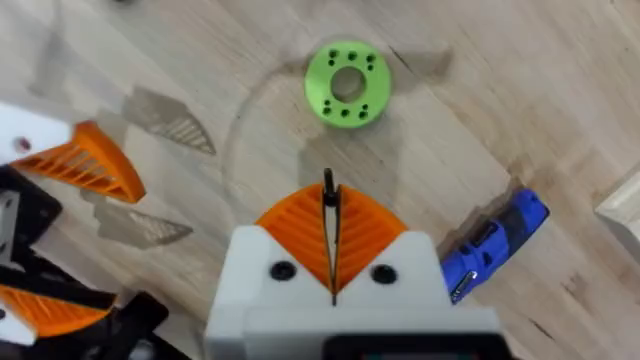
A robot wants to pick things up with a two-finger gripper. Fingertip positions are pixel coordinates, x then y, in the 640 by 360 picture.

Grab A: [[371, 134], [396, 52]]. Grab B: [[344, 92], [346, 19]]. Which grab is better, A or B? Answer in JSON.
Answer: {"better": "B", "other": "slips"}

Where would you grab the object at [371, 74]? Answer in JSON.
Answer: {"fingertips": [[300, 75], [385, 57]]}

